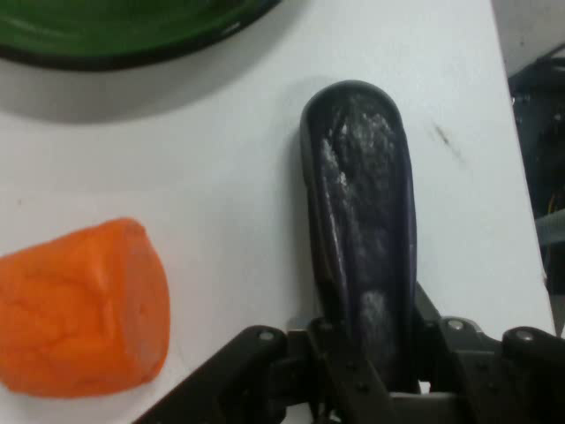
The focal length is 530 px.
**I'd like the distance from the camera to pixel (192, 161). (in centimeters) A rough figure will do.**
About 23 centimeters from the camera.

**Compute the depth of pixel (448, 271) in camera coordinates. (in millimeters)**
About 230 millimeters from the camera.

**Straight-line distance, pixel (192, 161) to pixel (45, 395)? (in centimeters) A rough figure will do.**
Close to 11 centimeters.

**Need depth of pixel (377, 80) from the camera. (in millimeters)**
Roughly 242 millimeters from the viewpoint.

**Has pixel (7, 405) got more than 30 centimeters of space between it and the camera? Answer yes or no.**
no

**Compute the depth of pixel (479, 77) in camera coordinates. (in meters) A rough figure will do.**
It's about 0.24 meters away.

